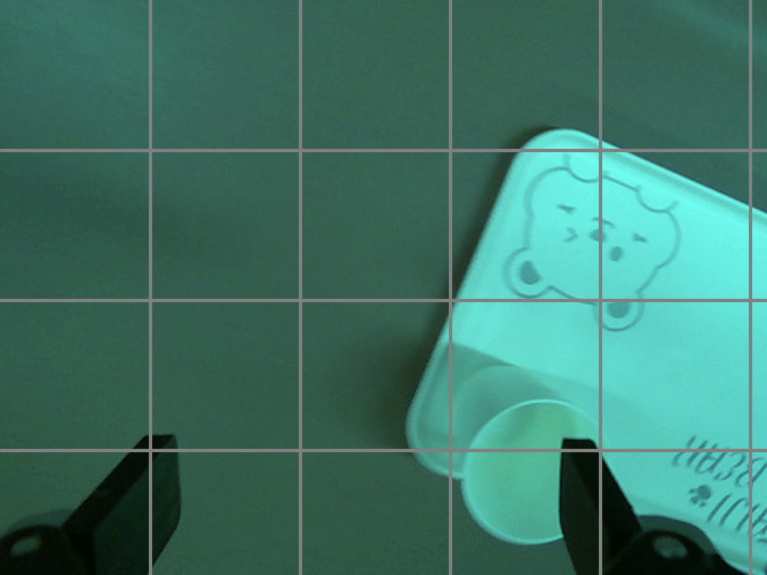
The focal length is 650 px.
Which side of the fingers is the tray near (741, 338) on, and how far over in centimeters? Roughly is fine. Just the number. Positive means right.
22
